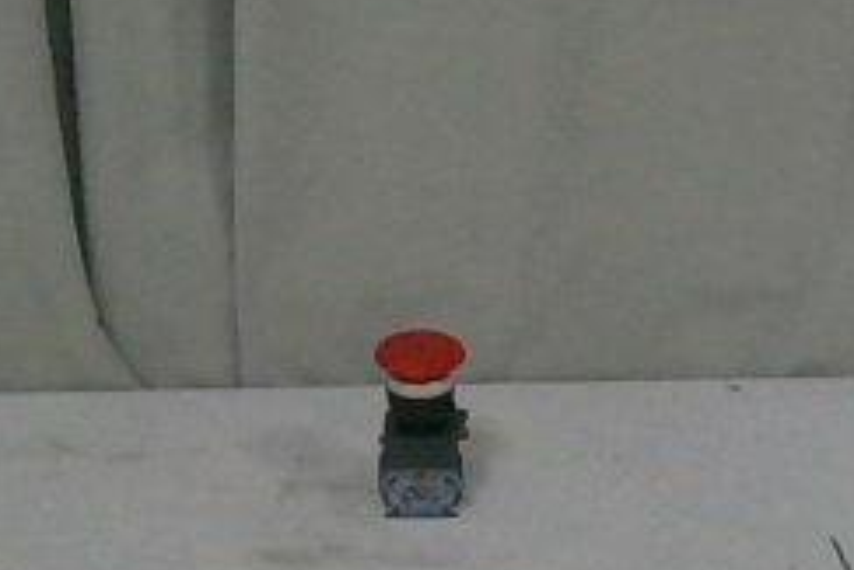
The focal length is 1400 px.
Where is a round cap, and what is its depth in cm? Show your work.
Pixel: (414, 358)
Edge pixels: (376, 356), (463, 356)
Size in the image = 463 - 376 = 87 px
True size: about 3.6 cm
Distance = focal length * true size / size in the image = 1400 * 3.6 / 87 = 57.9 cm
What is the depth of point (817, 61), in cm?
60.4
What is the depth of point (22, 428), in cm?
68.5
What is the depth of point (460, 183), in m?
0.639
